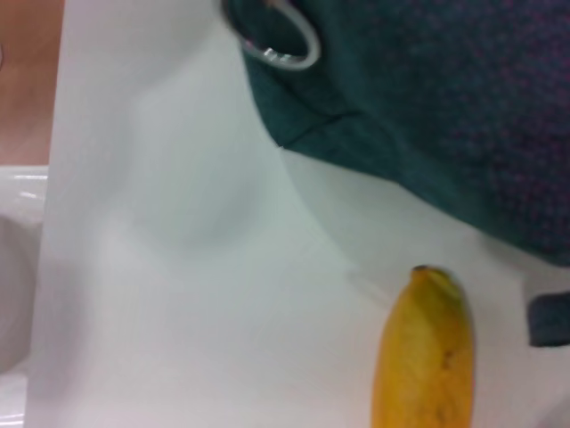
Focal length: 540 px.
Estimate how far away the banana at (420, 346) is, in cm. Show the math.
True size: about 3.7 cm
Edges: (380, 346), (472, 348)
Apparent size = sqrt((472 - 380)^2 + (348 - 346)^2) = 92 px
Depth = focal length * true size / apparent size = 540 * 3.7 / 92 = 21.7 cm
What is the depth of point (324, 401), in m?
0.23
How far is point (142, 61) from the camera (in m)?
0.27
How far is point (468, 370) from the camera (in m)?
0.22
